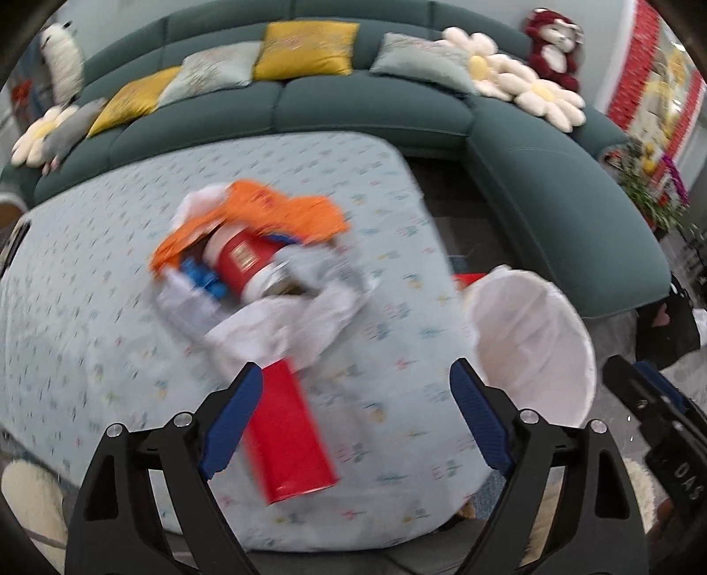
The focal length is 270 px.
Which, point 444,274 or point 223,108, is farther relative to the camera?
point 223,108

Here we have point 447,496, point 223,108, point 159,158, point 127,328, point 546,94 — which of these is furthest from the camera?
point 546,94

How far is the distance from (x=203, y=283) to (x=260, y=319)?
82 mm

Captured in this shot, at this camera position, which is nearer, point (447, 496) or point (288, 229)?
point (447, 496)

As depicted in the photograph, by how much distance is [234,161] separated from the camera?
389mm

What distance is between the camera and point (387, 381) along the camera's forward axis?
0.215 metres

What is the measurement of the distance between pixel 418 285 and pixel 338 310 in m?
0.112

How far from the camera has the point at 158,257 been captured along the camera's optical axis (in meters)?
0.215

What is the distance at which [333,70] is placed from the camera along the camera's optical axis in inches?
31.37

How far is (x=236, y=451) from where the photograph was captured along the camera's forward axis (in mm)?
171

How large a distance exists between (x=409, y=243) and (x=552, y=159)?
72.0 centimetres

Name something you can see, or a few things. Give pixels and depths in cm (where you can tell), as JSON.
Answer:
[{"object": "orange wrapper", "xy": [274, 212], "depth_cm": 23.5}, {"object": "red can", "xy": [290, 431], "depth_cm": 15.0}, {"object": "patterned tablecloth", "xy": [89, 283]}, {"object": "white-lined bin", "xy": [530, 345], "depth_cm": 39.4}]

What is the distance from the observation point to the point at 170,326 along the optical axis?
22.3cm

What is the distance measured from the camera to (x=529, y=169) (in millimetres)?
582

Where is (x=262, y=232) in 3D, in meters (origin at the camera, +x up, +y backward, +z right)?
(0.048, -0.226, -0.081)

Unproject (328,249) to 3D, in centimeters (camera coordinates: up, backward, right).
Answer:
(3.8, -27.3, -2.6)

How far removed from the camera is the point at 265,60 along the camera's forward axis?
78.1 centimetres

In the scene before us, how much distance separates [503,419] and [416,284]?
8.13 inches
